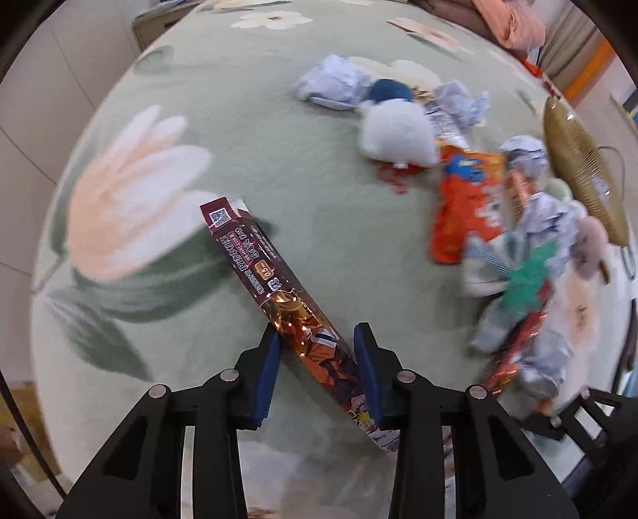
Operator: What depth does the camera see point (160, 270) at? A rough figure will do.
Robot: 0.13 meters
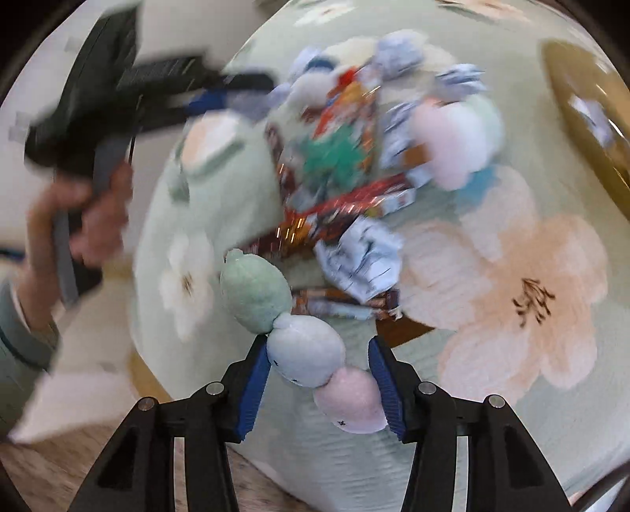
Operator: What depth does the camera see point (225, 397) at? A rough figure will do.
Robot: 0.08 meters
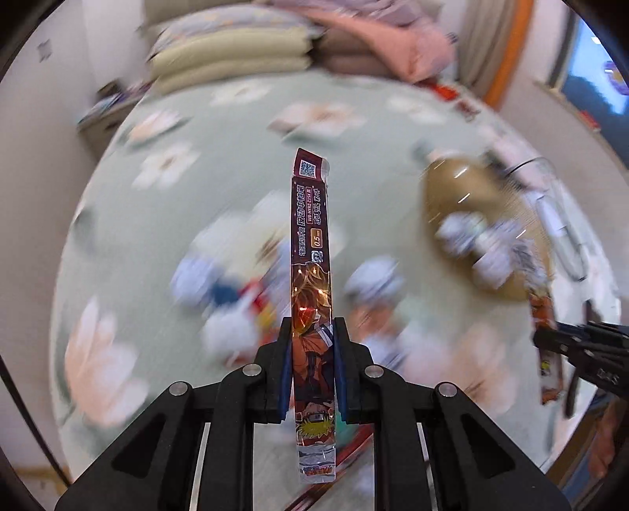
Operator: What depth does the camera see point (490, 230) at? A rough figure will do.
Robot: 0.28 meters
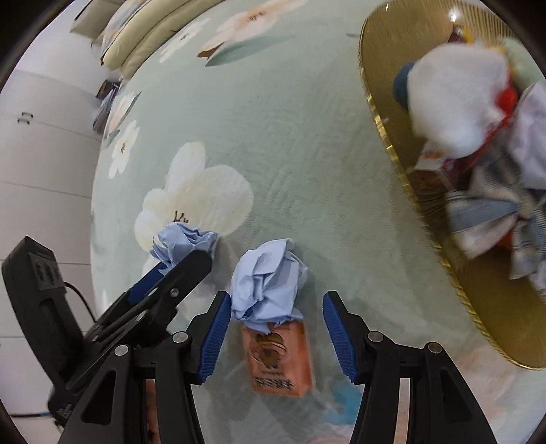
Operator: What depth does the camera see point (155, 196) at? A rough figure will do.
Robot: 0.24 meters
